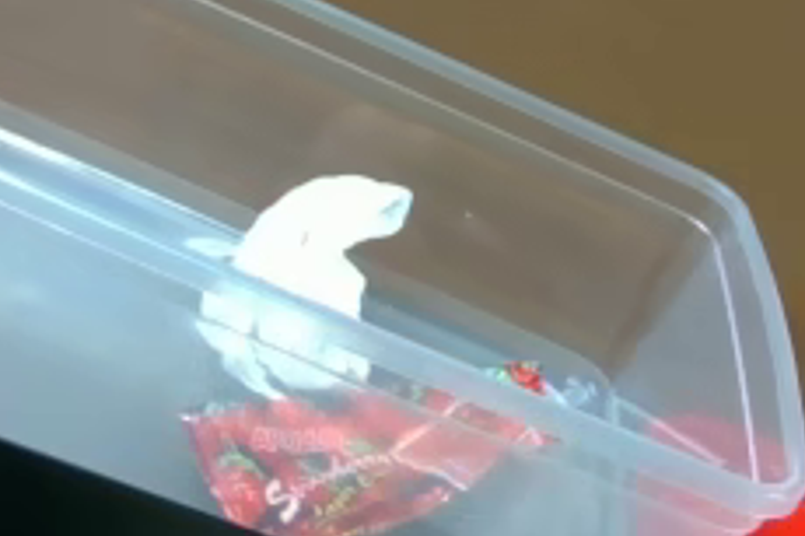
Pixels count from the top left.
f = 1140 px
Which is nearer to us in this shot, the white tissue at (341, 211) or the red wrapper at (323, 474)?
red wrapper
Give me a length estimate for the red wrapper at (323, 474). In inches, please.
2.9
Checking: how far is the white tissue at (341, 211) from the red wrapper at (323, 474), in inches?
4.8
